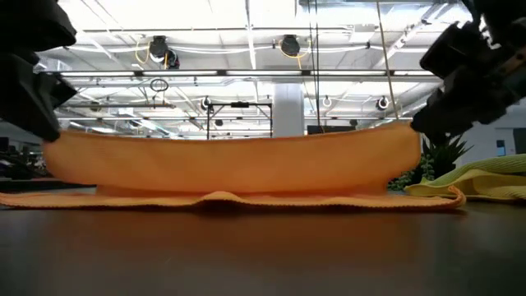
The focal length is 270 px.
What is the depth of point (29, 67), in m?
0.255
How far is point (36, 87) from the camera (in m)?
0.269
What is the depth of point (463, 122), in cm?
28.9
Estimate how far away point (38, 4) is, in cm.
25.1
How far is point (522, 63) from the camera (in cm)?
25.3
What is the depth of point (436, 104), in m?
0.292
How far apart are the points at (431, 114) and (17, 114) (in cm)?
41.1
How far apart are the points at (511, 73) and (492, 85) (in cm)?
3.8
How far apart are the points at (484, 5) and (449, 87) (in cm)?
12.7
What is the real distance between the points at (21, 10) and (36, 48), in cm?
4.8
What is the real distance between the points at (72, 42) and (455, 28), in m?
0.428
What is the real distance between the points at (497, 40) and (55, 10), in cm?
43.4
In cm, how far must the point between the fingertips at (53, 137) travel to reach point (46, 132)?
0.8
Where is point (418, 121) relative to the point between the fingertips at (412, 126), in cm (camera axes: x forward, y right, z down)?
-0.4, 0.5, -0.5
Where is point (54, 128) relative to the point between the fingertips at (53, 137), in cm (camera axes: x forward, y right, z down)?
-0.1, 0.2, -0.9
